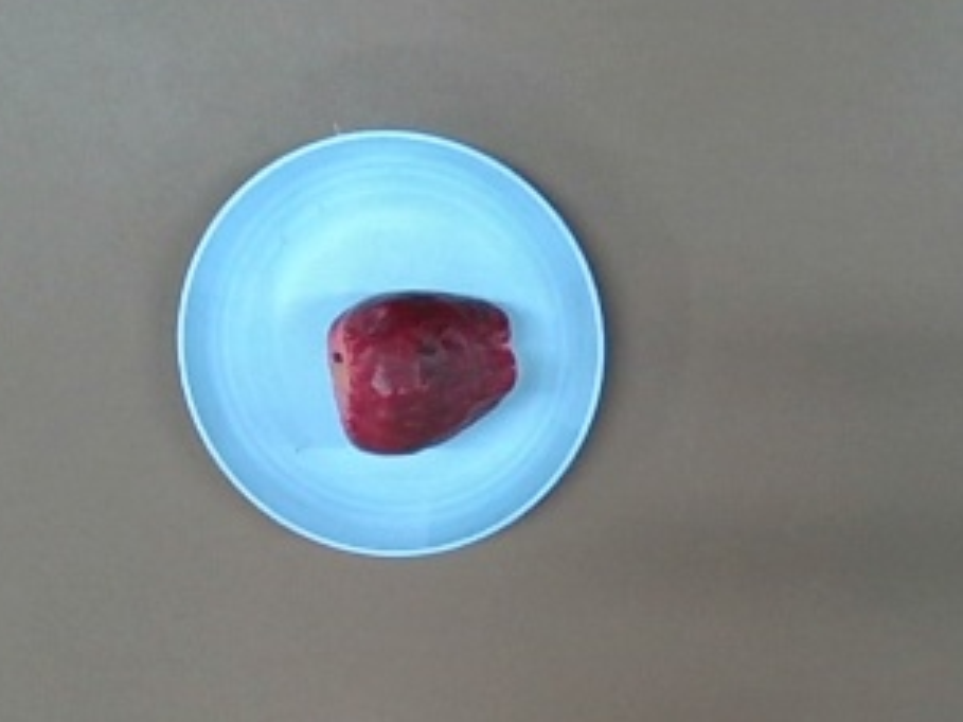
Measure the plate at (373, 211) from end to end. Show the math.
Physical size ≈ 19.9 cm
Endpoints: (390, 131), (390, 555)
Apparent size = 555 - 131 = 424 px
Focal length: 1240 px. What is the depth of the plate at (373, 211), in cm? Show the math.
Distance = focal length × physical size / apparent size = 1240 × 19.9 / 424 = 58.2 cm
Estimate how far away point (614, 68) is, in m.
0.566
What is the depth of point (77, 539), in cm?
62.5
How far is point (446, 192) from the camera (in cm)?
57.1
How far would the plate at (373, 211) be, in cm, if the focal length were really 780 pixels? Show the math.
Distance = focal length × physical size / apparent size = 780 × 19.9 / 424 = 36.6 cm
